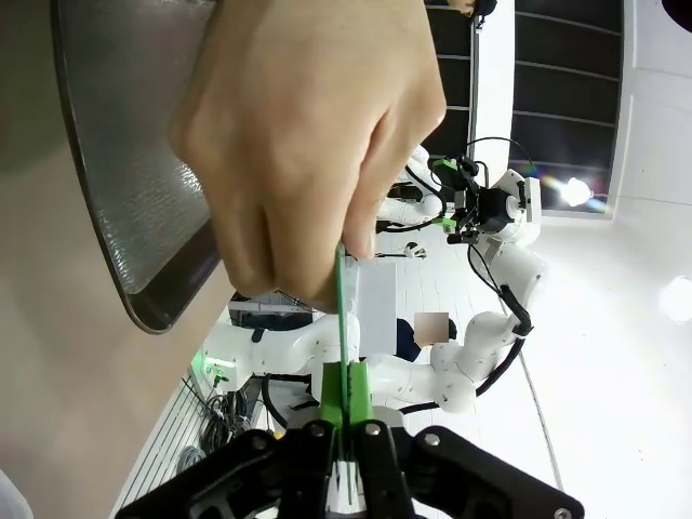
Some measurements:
Prompt: What's the depth to the point at (535,370)?
Response: 3.14 m

Prompt: What's the range from the camera to the point at (627,416)?
Response: 2.52 m

Prompt: Measured from the camera, is the point at (107,371) farther than the point at (456,131)?
Response: no

Prompt: Please estimate how far the point at (535,370) lies from the point at (627,416).
Response: 0.99 m

